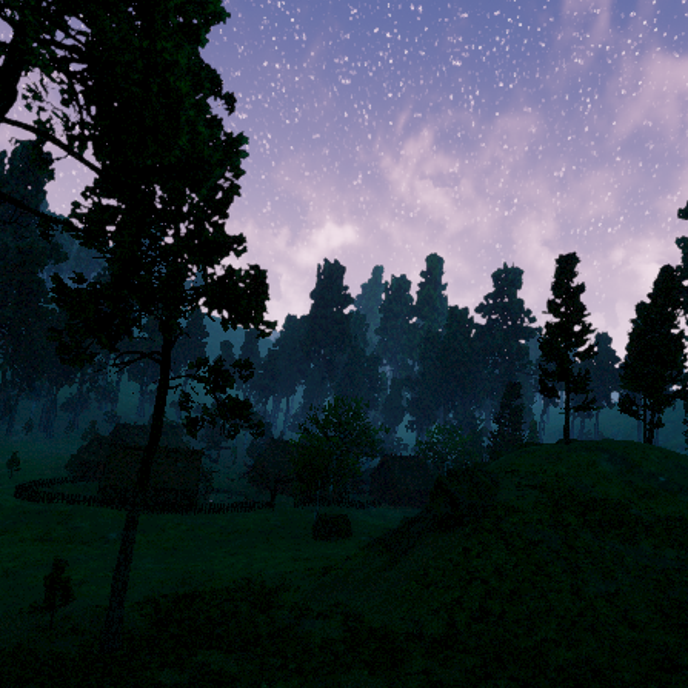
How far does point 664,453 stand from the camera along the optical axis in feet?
131

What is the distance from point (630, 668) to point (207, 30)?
2596 cm

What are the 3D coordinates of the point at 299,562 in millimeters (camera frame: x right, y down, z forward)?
(-3440, 16831, 38309)

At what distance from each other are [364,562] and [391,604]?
6.84 metres

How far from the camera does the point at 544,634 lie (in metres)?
19.4

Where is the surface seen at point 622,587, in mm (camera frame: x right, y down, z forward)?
(12023, 10467, 21353)

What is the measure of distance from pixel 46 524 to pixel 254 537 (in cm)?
1987

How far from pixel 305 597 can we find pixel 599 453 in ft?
82.5

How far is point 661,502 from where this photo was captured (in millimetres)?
33469

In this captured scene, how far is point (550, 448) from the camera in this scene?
40178 millimetres

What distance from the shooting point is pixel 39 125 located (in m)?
23.0

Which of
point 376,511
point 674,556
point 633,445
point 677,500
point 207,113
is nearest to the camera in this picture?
point 207,113

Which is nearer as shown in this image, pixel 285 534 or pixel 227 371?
pixel 227 371

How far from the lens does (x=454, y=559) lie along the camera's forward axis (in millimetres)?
25535

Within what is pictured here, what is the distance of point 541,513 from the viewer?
27186 mm

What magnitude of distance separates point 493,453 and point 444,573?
22919 mm

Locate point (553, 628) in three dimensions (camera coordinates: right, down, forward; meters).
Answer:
(8.28, 11.24, 19.62)

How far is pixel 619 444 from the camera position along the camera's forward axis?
4093 cm

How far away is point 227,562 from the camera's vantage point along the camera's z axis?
4114 cm

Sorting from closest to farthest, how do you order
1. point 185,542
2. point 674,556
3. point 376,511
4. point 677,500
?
point 674,556, point 677,500, point 185,542, point 376,511

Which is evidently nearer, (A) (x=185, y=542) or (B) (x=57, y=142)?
(B) (x=57, y=142)

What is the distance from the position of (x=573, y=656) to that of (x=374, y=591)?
1176 cm

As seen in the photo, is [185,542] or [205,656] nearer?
[205,656]
